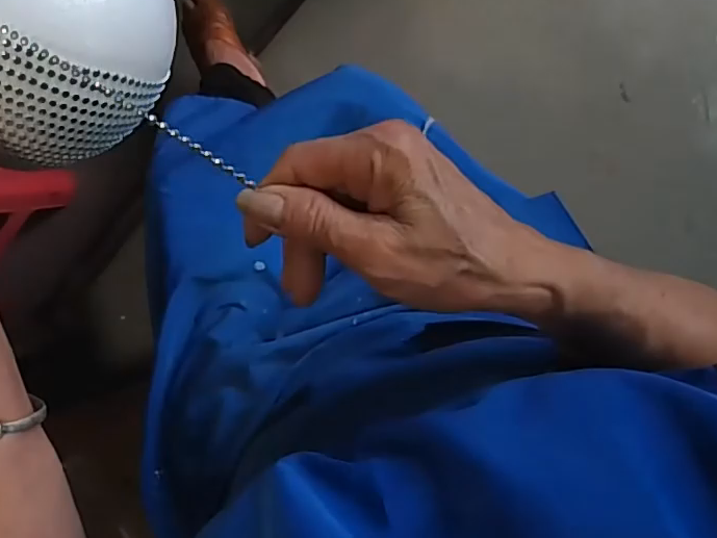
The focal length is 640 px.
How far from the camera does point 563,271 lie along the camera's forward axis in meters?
0.251

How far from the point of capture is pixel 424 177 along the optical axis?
0.761 ft

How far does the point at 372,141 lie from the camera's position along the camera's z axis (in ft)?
0.766

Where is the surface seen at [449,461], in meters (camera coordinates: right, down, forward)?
(0.037, 0.070, 0.230)

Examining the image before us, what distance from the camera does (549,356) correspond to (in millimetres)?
315

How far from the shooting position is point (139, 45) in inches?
10.64

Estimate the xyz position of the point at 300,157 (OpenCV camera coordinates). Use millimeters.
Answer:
(-21, -42, 243)

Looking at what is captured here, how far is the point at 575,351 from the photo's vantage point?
0.307 meters

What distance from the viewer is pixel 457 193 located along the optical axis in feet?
0.780

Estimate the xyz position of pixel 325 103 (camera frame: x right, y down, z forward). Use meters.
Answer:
(-0.024, -0.142, 0.543)

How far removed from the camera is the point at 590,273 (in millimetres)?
258

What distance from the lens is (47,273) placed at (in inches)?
40.84
